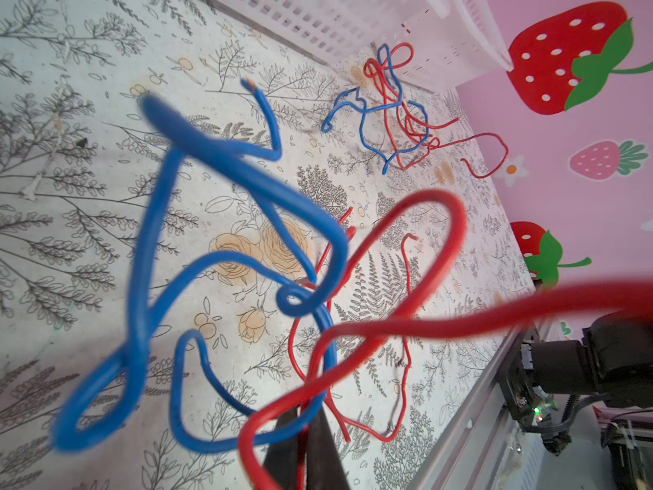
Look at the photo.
**At what distance from the camera does the spot at pixel 20,313 appear?**
About 9 cm.

**Tell me how far into the scene the spot at pixel 129,125 sits, measured from the camera.**
About 14 cm.

**The spot at pixel 232,238 is it farther from camera than the spot at pixel 196,457?**
Yes.

**Compare the depth of the spot at pixel 571,290 and the spot at pixel 546,83; which is closer to the camera?**
The spot at pixel 571,290.

**Tell me the distance from the camera to the spot at pixel 182,83.**
About 17 cm.

**Distance, the spot at pixel 546,83 to the spot at pixel 129,125?**
About 76 cm.

